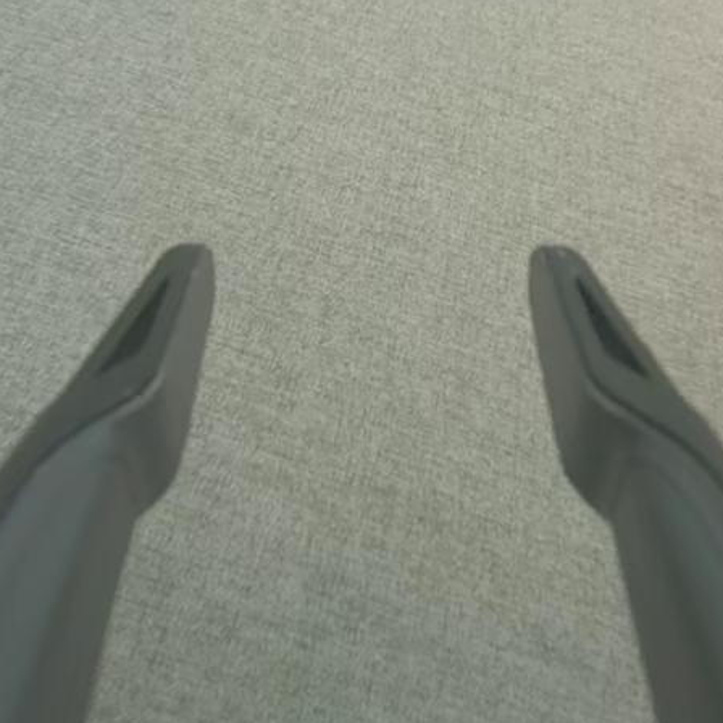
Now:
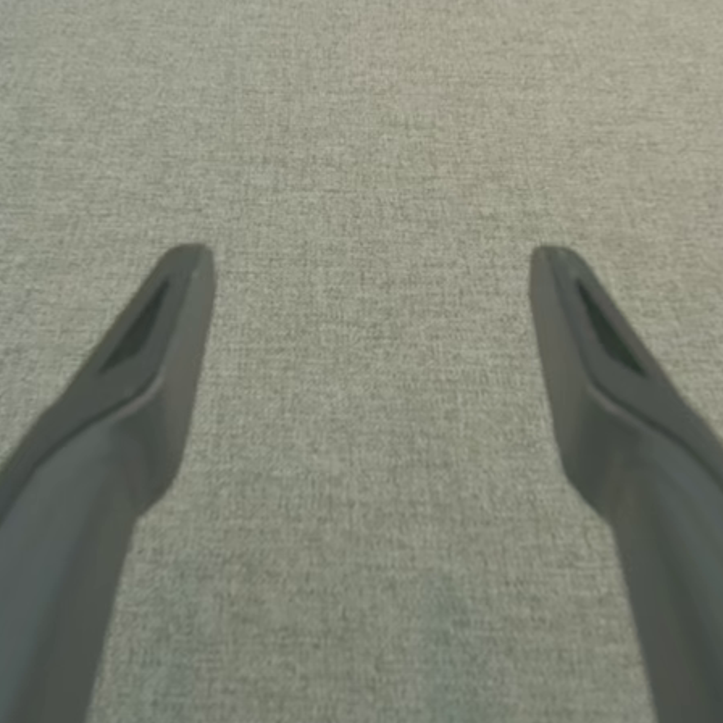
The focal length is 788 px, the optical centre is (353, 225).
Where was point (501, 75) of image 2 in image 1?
[707, 70]
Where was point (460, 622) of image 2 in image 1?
hidden
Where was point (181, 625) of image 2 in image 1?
[416, 400]
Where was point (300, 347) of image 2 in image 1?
[526, 228]
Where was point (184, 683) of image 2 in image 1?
[414, 442]
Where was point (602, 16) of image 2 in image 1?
out of view
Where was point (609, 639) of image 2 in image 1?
out of view
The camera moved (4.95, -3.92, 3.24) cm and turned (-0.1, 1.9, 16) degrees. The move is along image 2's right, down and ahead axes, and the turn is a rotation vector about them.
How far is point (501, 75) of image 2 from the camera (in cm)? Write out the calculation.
Match in image 1: (707, 70)
Lens distortion: small
Corrected for the turn = (707, 70) rotated by (0.1, -1.9, -16) degrees = (621, -16)
Shift in x = 621 - 501 = 120 px
Pixels from centre = 621 - 353 = 268 px
Depth = (focal length × move right - pixels from centre × move ahead) / shift = (788 × 4.95 - 268 × 3.24) / 120 = (3900.6 - 868.32) / 120 = 3032.28 / 120 = 25.3 cm
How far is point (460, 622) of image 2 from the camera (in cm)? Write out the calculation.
Match in image 1: hidden, so can't triangulate
Estimated depth ≈ 14.4 cm
